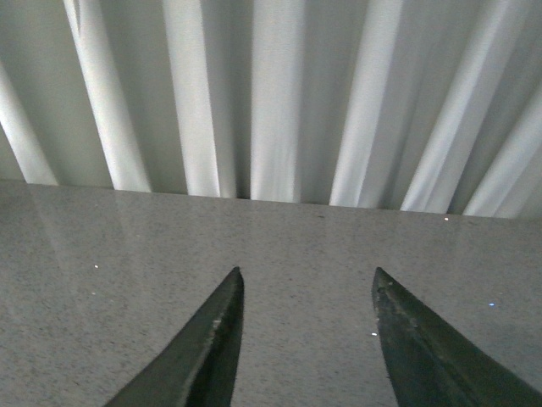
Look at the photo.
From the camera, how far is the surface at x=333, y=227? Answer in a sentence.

Looking through the camera, the surface at x=333, y=227 is about 58.1 cm away.

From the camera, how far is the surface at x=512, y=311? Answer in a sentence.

Looking through the camera, the surface at x=512, y=311 is about 44.3 cm away.

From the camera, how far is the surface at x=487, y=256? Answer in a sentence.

Looking through the camera, the surface at x=487, y=256 is about 53.4 cm away.

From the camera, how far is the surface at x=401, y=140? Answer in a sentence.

Looking through the camera, the surface at x=401, y=140 is about 59.2 cm away.

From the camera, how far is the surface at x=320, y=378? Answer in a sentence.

Looking through the camera, the surface at x=320, y=378 is about 35.6 cm away.

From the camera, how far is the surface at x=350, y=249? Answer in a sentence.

Looking through the camera, the surface at x=350, y=249 is about 53.4 cm away.

